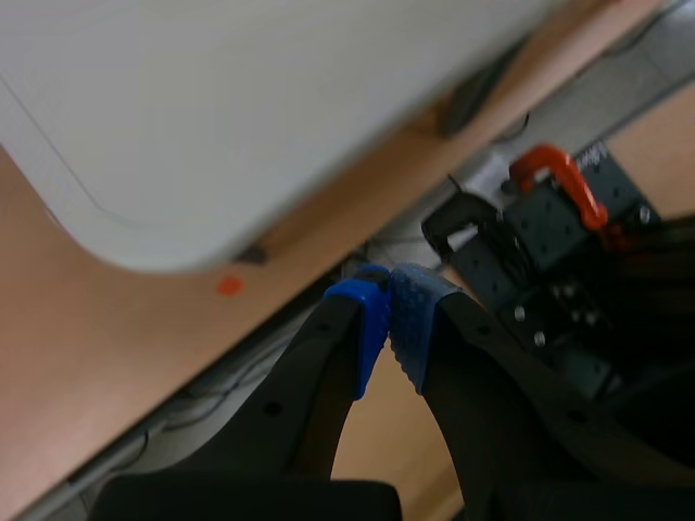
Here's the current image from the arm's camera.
Operator: Which object lies further away from the lens, the orange clamp near (556, 173) or the point at (100, 242)?
(1) the point at (100, 242)
(2) the orange clamp near (556, 173)
Robot: 2
Operator: How far away does the point at (80, 126) sit from the point where this was shot?
(1) 20.8 cm
(2) 12.4 cm
Robot: 1
Operator: How far does the point at (301, 155) lie from the point of view of this shot?
(1) 14.5 cm
(2) 30.4 cm
(3) 21.0 cm
Robot: 3
